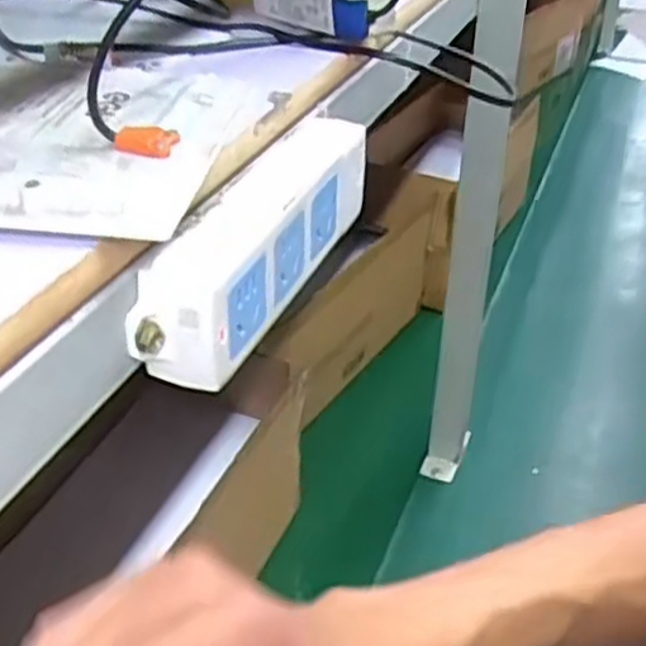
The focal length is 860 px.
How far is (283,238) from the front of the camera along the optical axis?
36.1 centimetres

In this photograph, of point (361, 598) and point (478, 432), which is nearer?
point (361, 598)

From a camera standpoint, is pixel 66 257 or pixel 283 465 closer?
pixel 66 257

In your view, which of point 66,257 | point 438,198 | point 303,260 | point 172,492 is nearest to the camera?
point 66,257

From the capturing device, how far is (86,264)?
288 millimetres

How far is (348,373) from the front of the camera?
121.4cm

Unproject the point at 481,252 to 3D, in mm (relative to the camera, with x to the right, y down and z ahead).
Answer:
(271, -120, 1469)

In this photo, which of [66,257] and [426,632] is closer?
[66,257]

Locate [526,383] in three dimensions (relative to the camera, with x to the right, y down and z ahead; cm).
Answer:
(40.8, 12.1, 173.9)

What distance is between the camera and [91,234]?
0.975 ft

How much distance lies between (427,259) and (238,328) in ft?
3.45

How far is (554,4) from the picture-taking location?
2.33m

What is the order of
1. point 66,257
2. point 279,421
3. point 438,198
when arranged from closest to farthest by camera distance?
point 66,257
point 279,421
point 438,198

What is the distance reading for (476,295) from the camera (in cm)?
154.3

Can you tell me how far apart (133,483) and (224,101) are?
686mm

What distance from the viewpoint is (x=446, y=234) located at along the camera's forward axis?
135.9cm

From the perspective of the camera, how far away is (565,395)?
5.908 feet

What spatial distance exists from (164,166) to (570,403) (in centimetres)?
161.8

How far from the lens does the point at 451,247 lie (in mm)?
1400

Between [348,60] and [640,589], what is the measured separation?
314 mm

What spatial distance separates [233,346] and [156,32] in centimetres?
27.6

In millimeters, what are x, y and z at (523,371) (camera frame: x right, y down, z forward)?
(399, 97, 1721)

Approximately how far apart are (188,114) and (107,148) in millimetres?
47
